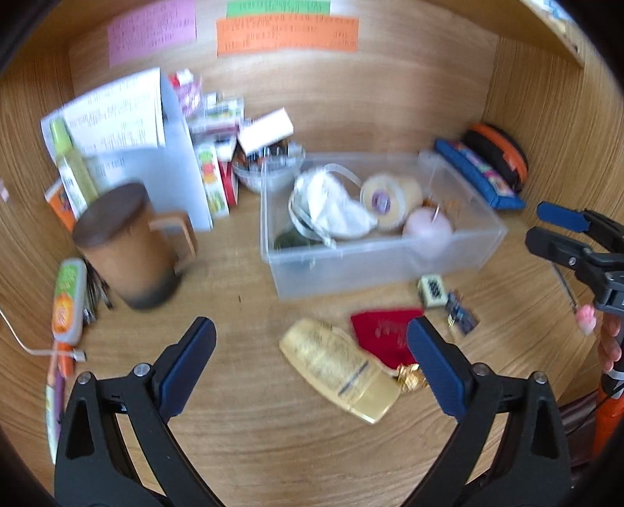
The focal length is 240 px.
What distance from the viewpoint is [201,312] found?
221 millimetres

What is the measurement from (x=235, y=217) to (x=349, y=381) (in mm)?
257

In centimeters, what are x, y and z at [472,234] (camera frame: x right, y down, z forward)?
(15.9, -1.7, 19.7)

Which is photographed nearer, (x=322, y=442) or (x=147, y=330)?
(x=322, y=442)

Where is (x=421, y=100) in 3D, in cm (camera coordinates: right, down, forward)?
(20.5, -28.5, 34.9)

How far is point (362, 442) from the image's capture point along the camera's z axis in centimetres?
14.4

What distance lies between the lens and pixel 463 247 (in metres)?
0.211

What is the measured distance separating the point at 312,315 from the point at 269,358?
5.9cm

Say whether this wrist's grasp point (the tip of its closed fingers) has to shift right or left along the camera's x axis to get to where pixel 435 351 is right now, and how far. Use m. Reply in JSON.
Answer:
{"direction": "right", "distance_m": 0.048}

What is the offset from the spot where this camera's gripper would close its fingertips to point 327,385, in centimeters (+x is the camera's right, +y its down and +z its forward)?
(1.2, 6.6, 3.1)

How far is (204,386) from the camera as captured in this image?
0.562ft

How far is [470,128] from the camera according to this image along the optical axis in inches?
14.72

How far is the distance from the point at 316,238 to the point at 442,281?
159mm

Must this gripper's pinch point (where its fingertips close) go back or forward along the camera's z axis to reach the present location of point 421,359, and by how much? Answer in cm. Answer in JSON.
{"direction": "back", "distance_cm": 4.2}

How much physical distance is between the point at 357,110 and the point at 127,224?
37.6cm

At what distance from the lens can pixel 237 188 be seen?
13.03 inches

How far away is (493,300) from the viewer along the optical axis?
0.231 metres

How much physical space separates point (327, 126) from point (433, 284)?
0.301 m

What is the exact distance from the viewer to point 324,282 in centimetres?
21.9

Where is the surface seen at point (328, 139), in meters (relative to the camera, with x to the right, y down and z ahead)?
(0.029, -0.197, 0.385)

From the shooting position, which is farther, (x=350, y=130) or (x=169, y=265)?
(x=350, y=130)

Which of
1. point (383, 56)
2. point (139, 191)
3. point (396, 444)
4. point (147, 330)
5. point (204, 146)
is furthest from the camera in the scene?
point (383, 56)

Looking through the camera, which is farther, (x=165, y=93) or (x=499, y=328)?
(x=499, y=328)

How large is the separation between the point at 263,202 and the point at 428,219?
0.185m

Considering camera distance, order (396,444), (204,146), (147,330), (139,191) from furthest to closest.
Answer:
(204,146) > (147,330) > (139,191) > (396,444)

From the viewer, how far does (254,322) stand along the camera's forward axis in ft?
0.715

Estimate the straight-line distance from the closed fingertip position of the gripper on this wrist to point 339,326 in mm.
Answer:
98
